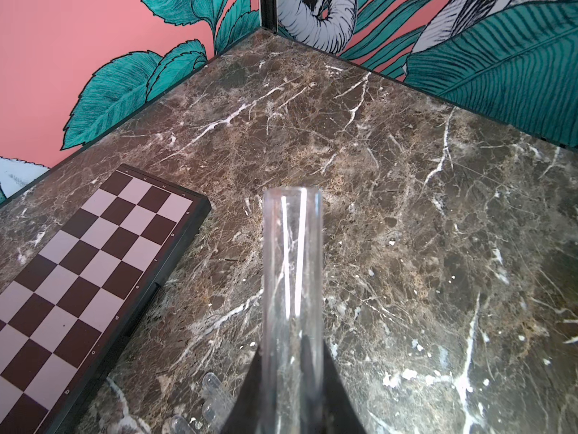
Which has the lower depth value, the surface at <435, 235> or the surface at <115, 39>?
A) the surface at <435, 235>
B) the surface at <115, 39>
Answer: A) the surface at <435, 235>
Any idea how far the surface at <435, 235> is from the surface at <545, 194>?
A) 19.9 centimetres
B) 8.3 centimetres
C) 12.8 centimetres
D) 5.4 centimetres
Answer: A) 19.9 centimetres
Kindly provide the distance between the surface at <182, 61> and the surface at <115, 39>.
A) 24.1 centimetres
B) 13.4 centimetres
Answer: B) 13.4 centimetres
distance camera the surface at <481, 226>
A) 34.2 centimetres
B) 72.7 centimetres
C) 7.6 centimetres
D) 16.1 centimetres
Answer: A) 34.2 centimetres
